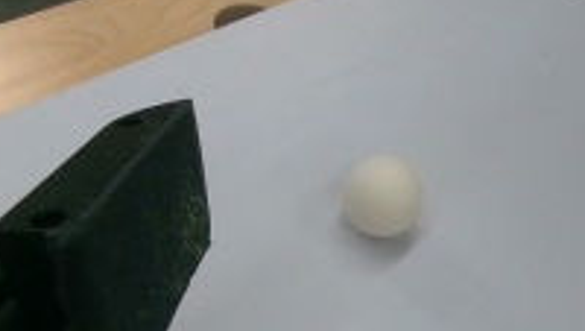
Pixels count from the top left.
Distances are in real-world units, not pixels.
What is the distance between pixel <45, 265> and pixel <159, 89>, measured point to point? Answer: 32.0 cm.
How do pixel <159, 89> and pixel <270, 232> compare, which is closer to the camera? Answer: Pixel <270, 232>.
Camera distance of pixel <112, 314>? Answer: 8.0 cm.
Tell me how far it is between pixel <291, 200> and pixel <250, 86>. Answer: 9.3 cm.
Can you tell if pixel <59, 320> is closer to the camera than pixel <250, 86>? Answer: Yes.
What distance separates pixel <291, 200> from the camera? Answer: 33.3 cm.
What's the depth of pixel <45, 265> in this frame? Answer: 7.3 cm.
